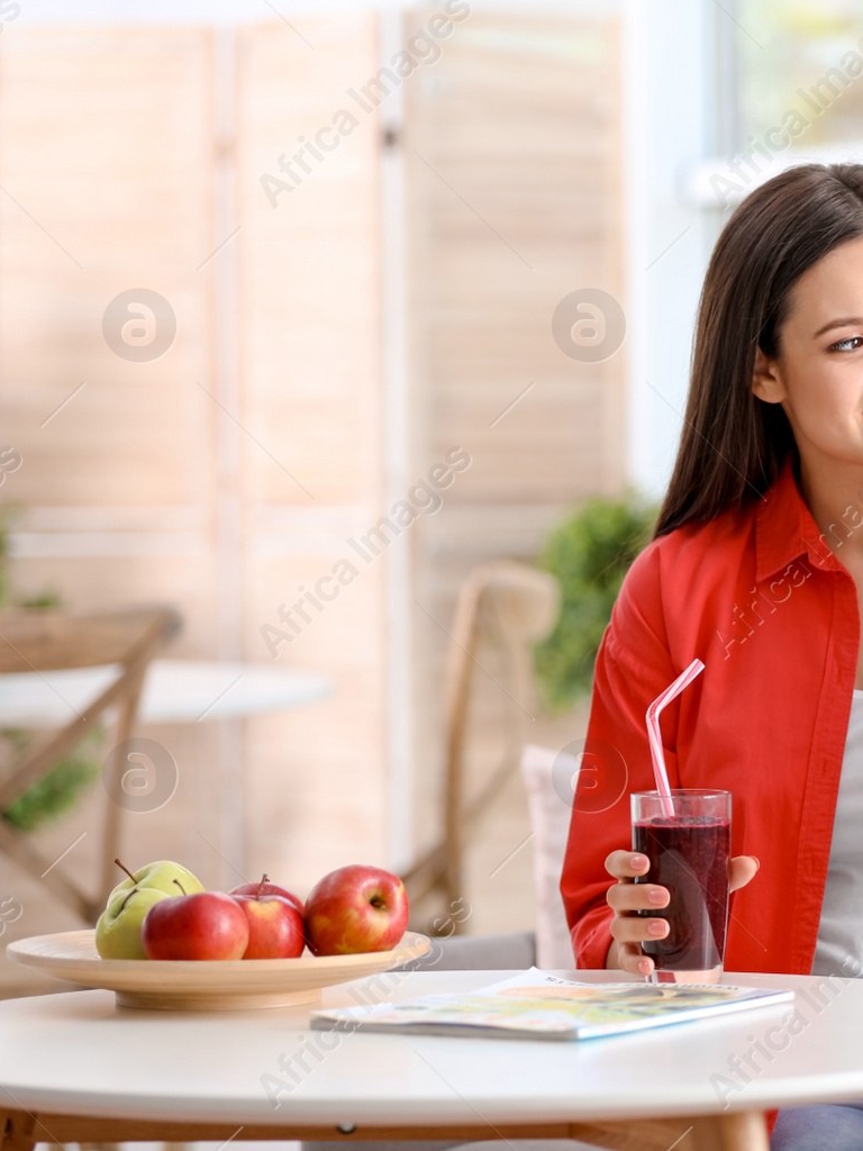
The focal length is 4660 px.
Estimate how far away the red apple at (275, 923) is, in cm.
337.6
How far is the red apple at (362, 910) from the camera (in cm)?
338.2
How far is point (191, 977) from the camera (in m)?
3.350
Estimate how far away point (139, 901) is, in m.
3.388
